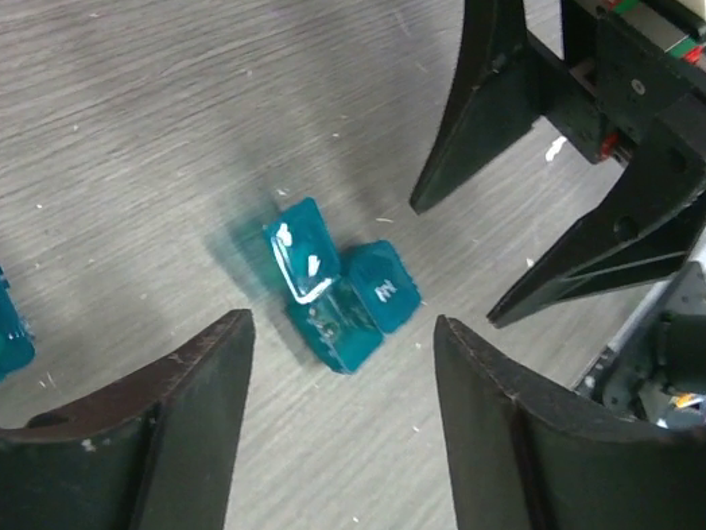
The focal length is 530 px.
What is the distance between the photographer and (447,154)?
0.239 m

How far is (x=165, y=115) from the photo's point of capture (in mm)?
216

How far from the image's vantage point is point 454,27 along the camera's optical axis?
0.321 metres

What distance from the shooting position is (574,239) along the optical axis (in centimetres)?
19.1

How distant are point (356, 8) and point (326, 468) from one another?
0.234 meters

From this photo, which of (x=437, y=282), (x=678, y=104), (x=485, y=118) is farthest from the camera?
(x=437, y=282)

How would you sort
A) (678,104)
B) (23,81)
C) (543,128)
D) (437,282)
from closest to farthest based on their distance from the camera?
(678,104) → (23,81) → (437,282) → (543,128)

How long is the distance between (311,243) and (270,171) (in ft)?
0.149

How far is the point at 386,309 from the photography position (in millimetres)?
247

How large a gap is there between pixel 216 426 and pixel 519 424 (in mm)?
62

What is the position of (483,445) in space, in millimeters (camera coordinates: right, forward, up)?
(24, 97, -33)

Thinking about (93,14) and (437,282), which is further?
(437,282)

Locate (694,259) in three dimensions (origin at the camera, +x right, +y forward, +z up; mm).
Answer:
(320, 492, 5)

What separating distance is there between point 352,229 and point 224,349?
15.9 centimetres

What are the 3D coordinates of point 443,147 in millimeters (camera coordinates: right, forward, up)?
(41, 237, 53)

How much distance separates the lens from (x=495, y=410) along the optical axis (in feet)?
0.294

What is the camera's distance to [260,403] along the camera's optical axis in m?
0.233

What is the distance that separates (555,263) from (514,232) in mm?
146

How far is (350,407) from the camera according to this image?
26.0cm

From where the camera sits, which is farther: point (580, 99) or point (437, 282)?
point (437, 282)

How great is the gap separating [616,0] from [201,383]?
16.2 centimetres

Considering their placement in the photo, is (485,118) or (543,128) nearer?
(485,118)

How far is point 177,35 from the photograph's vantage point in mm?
221
